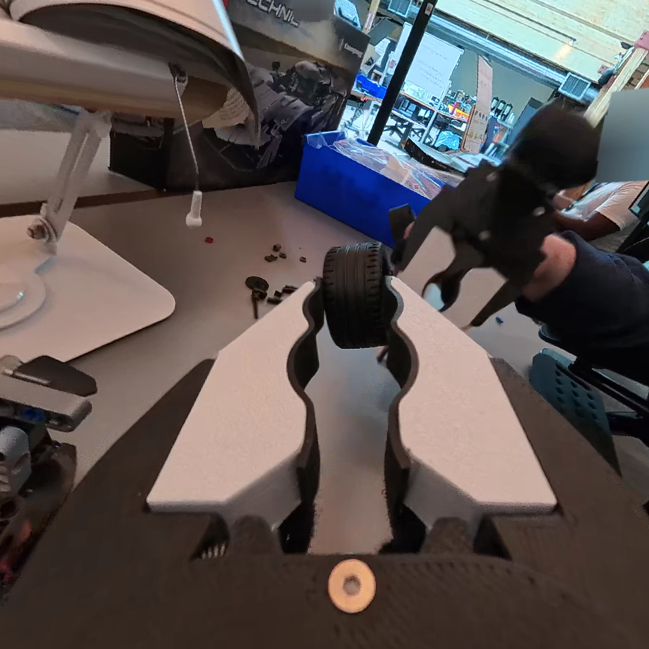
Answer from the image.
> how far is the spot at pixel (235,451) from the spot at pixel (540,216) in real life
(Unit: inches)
approx. 10.4in
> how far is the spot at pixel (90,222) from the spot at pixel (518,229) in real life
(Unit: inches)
approx. 15.5in
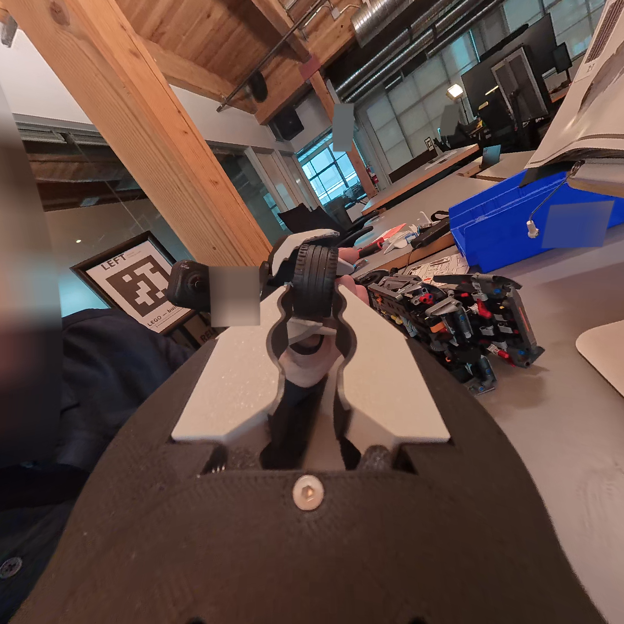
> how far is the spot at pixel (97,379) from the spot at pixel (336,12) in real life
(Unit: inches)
approx. 223.7in
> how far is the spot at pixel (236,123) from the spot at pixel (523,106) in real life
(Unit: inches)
approx. 157.7in
